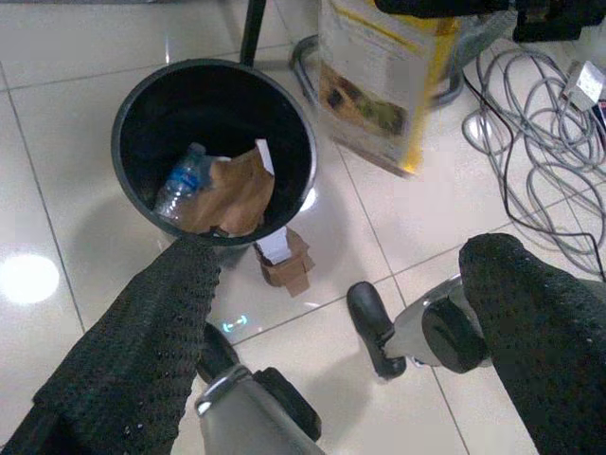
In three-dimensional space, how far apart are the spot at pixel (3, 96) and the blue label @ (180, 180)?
35.7 cm
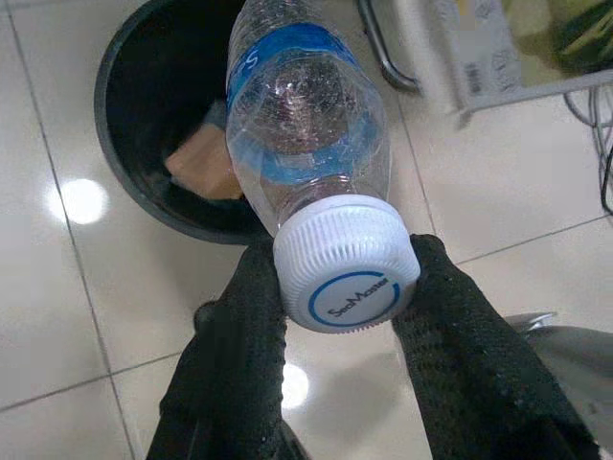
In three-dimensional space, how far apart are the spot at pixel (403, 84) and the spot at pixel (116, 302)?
57.4 cm
